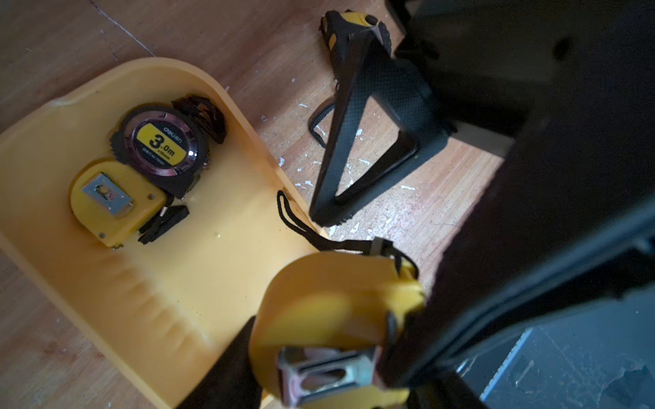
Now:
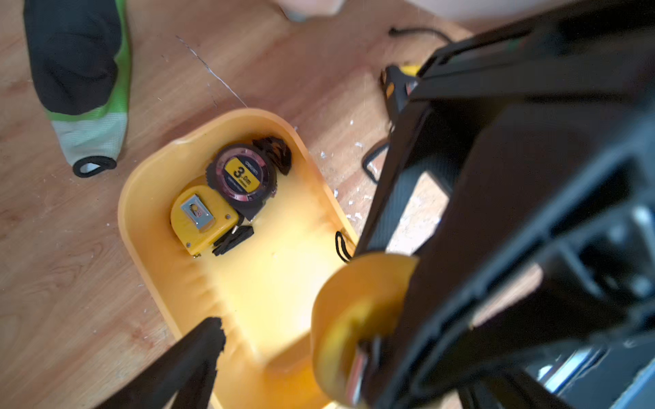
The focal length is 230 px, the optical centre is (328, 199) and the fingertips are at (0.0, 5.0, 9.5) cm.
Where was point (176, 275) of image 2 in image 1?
[91, 273]
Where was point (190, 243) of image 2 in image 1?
[104, 233]
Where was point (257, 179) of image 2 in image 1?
[183, 149]
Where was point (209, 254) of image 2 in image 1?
[135, 243]
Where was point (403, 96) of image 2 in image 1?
[346, 45]
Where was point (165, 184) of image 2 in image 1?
[52, 161]
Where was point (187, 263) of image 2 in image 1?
[105, 257]
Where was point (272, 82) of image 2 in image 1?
[191, 30]
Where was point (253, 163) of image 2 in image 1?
[174, 130]
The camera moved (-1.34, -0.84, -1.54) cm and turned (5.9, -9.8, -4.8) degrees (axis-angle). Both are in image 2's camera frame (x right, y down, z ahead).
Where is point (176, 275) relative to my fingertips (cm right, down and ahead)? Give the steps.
In image 1: (91, 273)
Lens distortion: small
Without the rotation = (91, 273) rotated by (-5.9, 9.8, 4.8) degrees = (150, 271)
Disparity in x = 150 - 176 = -26 px
Pixels from centre = 150 - 328 = -178 px
Depth = (focal length * move right - pixels from centre * move ahead) / disparity = (230 * (-1.34) - (-178) * (-1.54)) / (-26) = (-308.2 - 274.12) / (-26) = -582.32 / (-26) = 22.4 cm
Right of the camera ~ -14.9 cm
Down from the camera ~ 7.0 cm
Offset = (right, down, depth) - fingertips = (-14.9, 7.0, 22.4) - (0.0, 5.0, 9.5) = (-14.9, 2.0, 12.9) cm
Is that point where the fingertips would close? no
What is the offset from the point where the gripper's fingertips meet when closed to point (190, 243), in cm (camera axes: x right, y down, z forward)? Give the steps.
In image 1: (104, 233)
Lens distortion: small
Without the rotation = (104, 233) rotated by (-5.9, 9.8, 4.8) degrees = (165, 236)
Disparity in x = 165 - 190 = -25 px
Pixels from centre = 165 - 328 = -163 px
Depth = (focal length * move right - pixels from centre * move ahead) / disparity = (230 * (-1.34) - (-163) * (-1.54)) / (-25) = (-308.2 - 251.02) / (-25) = -559.22 / (-25) = 22.4 cm
Right of the camera ~ -13.6 cm
Down from the camera ~ 4.0 cm
Offset = (right, down, depth) - fingertips = (-13.6, 4.0, 22.4) - (0.0, 5.0, 9.5) = (-13.6, -1.0, 12.9) cm
Is that point where the fingertips would close? no
